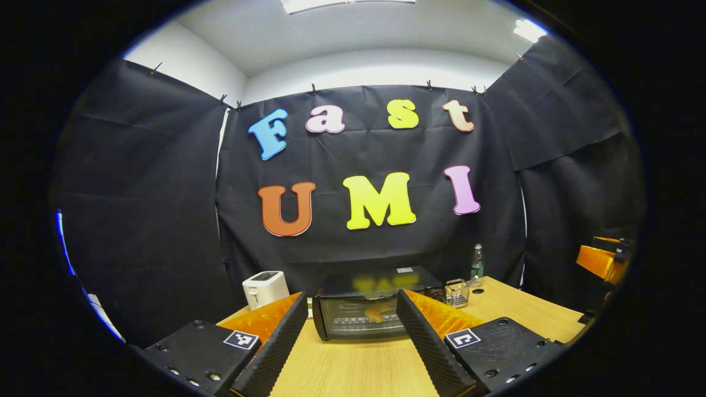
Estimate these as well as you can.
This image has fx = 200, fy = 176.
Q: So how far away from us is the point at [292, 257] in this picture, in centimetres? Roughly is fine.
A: 91cm from the camera.
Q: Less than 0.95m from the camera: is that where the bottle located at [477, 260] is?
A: yes
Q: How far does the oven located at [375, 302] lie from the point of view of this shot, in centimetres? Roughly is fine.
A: That's 39cm.
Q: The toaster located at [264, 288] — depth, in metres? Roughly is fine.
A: Around 0.57m.
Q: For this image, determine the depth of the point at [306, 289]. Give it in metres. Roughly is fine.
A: 0.87m or so.
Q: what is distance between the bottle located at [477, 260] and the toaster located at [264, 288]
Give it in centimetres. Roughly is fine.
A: approx 83cm
